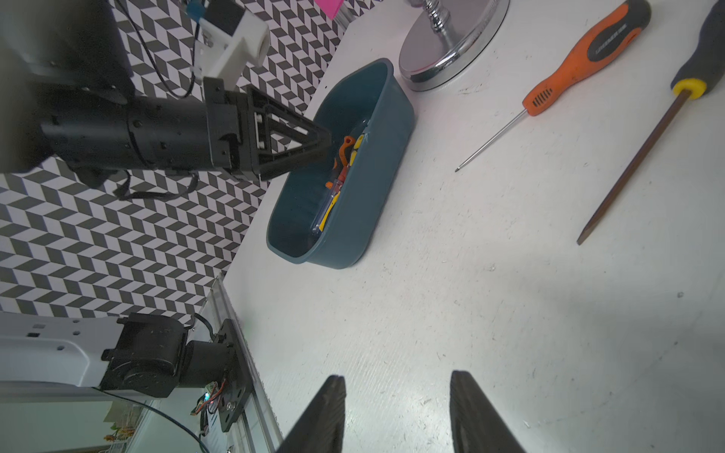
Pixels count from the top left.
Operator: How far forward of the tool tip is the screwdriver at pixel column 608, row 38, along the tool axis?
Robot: Approx. 14 cm.
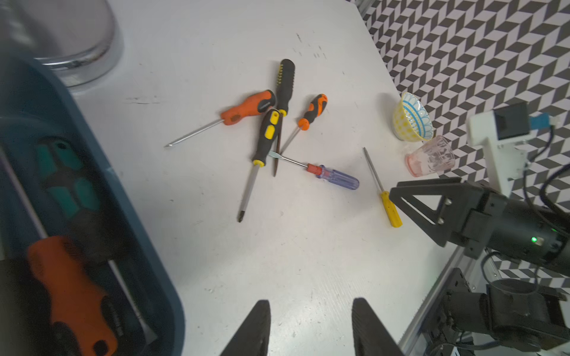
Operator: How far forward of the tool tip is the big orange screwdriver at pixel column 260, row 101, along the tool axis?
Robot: Approx. 24 cm.
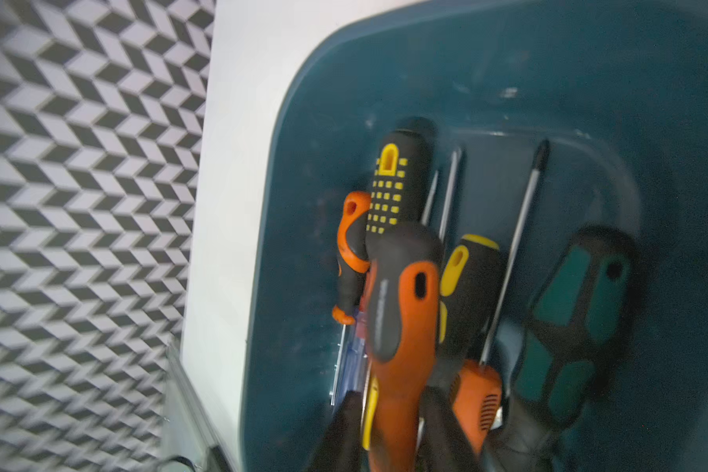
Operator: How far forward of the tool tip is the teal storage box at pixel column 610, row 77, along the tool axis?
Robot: Approx. 2 cm.
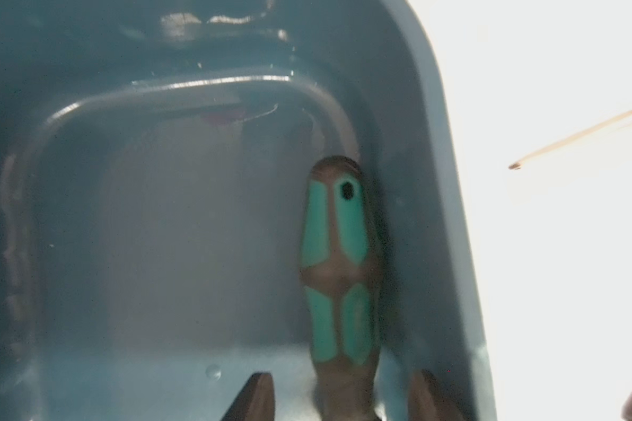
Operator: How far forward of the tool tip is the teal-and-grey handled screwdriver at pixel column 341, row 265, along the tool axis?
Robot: Approx. 3 cm.
